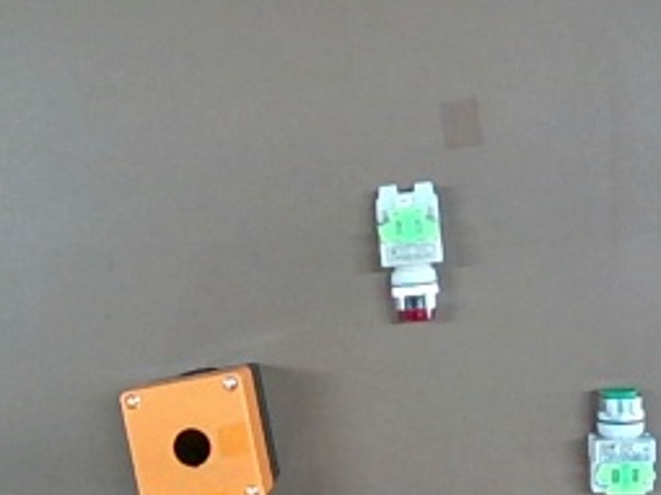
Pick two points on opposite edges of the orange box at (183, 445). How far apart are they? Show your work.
Real span ≈ 8.0 cm
Edge pixels: (130, 455), (267, 431)
Span in pixels = sqrt((267 - 130)^2 + (455 - 431)^2) = 139 px
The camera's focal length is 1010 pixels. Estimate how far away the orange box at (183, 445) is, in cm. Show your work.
Distance from the camera = focal length * real span / span in pixels = 1010 * 8.0 / 139 = 58.1 cm
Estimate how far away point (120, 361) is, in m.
0.636
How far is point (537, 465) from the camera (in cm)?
63.6
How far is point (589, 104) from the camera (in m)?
0.621
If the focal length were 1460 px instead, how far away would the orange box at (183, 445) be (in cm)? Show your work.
Distance from the camera = focal length * real span / span in pixels = 1460 * 8.0 / 139 = 84.0 cm
